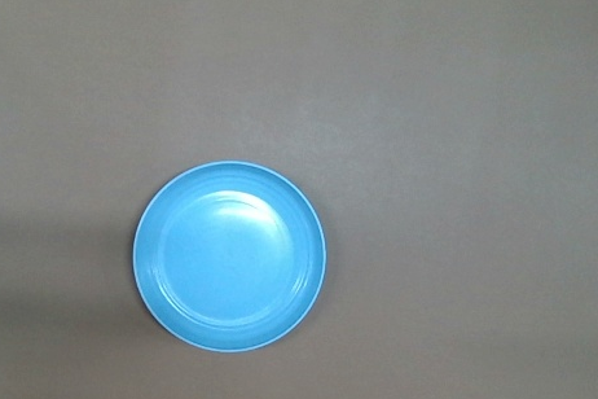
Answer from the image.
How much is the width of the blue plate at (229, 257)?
~200 mm
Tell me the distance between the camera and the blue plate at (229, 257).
~533 mm
